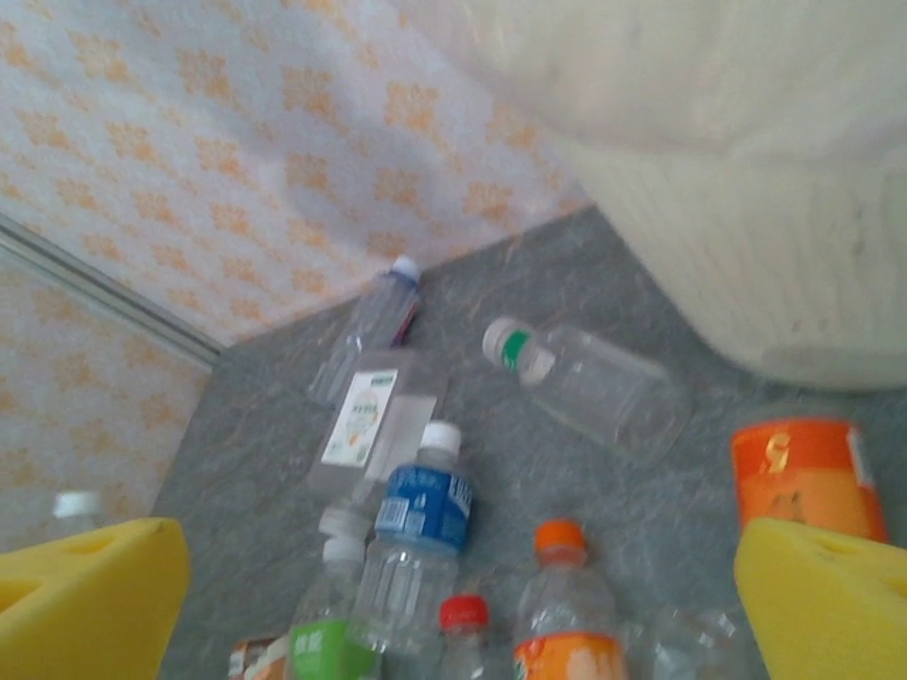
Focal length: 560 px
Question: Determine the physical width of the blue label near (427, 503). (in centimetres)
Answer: I'd say 5.9 centimetres.

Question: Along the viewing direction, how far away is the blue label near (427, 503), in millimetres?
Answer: Around 377 millimetres.

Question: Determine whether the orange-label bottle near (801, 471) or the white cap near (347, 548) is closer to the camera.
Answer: That's the orange-label bottle.

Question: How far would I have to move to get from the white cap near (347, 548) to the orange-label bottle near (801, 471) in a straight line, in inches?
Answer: About 12.5 inches.

